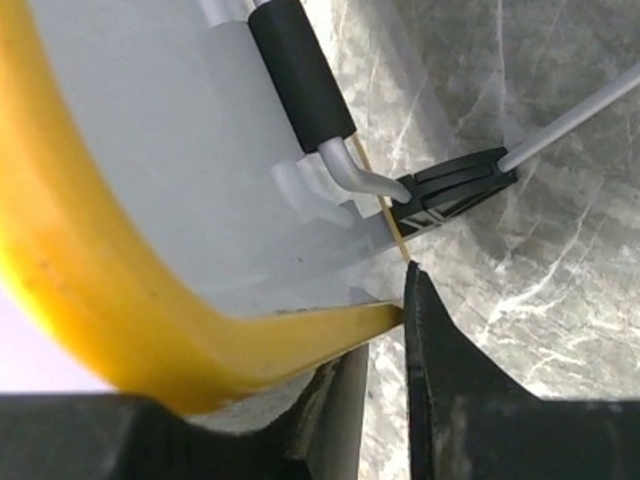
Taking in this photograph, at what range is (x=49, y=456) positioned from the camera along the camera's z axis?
0.035 metres

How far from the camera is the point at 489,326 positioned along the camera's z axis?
0.243 meters

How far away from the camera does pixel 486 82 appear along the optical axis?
205mm

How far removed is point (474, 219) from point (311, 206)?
0.359 feet

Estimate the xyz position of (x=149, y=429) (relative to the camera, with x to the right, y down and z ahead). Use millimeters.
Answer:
(-9, 10, 36)

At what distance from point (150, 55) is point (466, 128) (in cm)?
14.8

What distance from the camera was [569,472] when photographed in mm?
31

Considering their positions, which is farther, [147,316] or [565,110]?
[565,110]

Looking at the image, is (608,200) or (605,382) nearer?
(608,200)

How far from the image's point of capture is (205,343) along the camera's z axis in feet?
0.218

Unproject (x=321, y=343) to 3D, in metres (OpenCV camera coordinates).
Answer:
(0.000, 0.015, 0.093)

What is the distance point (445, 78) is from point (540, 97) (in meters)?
0.046

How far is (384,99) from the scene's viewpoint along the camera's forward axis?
0.261 metres

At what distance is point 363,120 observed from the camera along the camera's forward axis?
280 mm

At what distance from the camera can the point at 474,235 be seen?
23.5cm

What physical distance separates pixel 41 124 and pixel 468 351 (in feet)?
0.211

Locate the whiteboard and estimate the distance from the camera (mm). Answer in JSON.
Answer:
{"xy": [26, 226], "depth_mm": 60}
